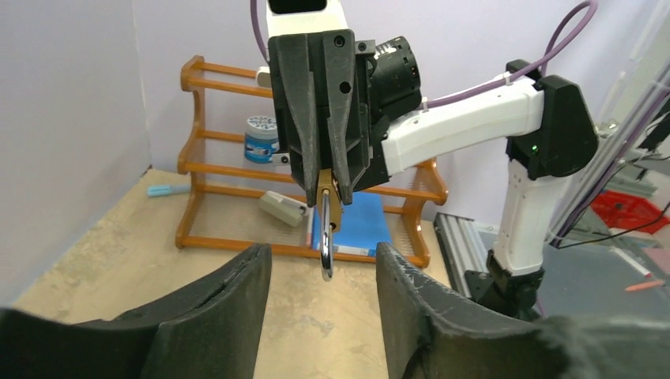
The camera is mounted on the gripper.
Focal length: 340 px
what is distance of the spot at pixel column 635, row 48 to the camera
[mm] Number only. 705
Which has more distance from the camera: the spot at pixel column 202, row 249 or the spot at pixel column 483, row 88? spot at pixel column 202, row 249
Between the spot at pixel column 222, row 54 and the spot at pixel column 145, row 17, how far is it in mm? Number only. 157
